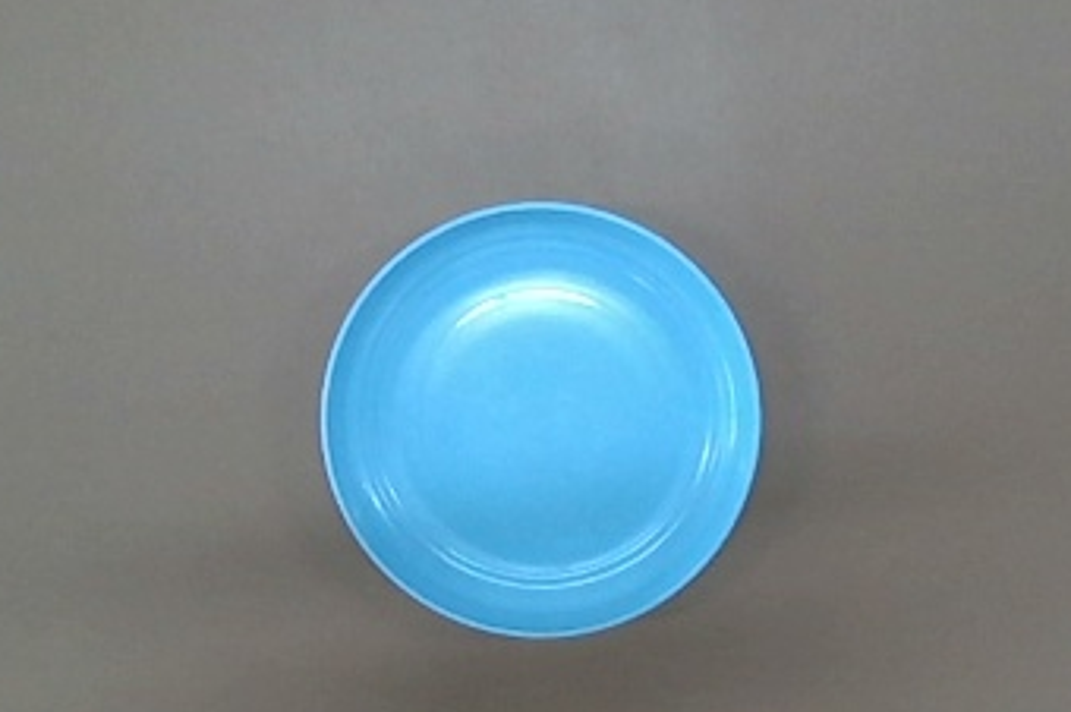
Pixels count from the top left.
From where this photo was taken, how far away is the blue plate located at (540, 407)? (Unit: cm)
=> Looking through the camera, the blue plate located at (540, 407) is about 56.5 cm away.
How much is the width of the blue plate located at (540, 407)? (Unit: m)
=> To fit around the blue plate located at (540, 407), the fingers should spread 0.195 m.
